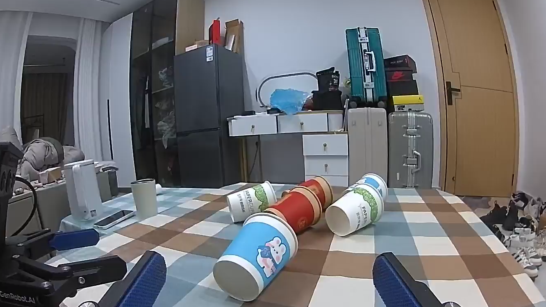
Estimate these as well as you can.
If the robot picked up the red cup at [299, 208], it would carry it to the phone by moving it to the left in the frame.
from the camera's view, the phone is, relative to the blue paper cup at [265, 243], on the left.
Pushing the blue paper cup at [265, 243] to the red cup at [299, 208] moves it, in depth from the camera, farther
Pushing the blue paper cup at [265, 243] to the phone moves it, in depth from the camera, farther
